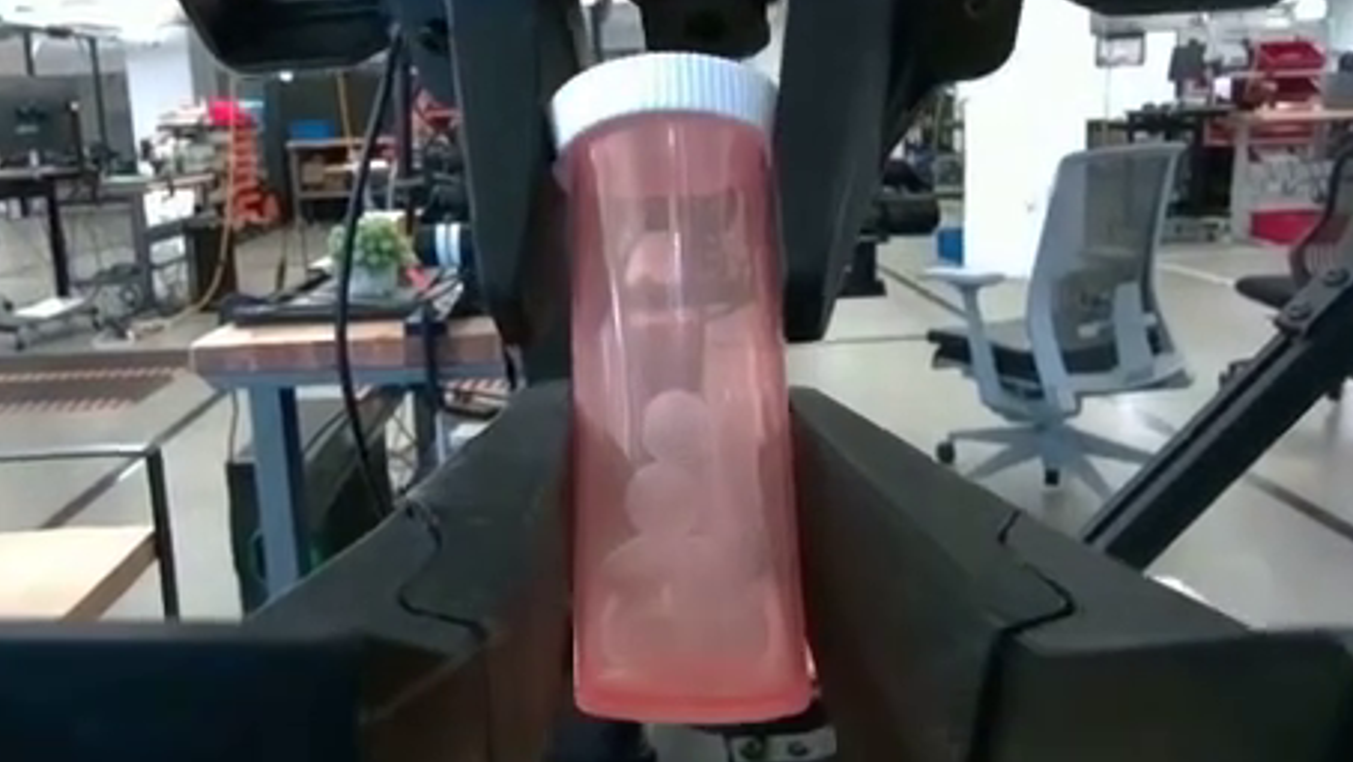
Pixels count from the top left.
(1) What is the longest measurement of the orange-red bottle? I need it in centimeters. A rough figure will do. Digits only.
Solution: 7
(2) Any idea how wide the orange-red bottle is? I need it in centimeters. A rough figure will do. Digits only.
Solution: 2
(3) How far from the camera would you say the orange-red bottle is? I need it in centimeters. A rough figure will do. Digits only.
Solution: 9
